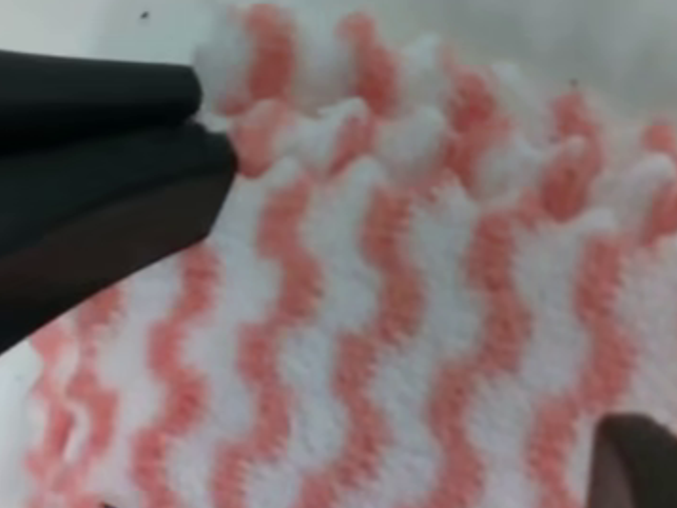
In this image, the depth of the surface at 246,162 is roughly 15.5 centimetres.
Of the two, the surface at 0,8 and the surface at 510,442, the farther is the surface at 0,8.
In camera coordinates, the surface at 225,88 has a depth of 16.8 centimetres.
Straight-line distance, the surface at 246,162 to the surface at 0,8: 6.7 centimetres.
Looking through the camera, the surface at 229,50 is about 17.0 centimetres away.
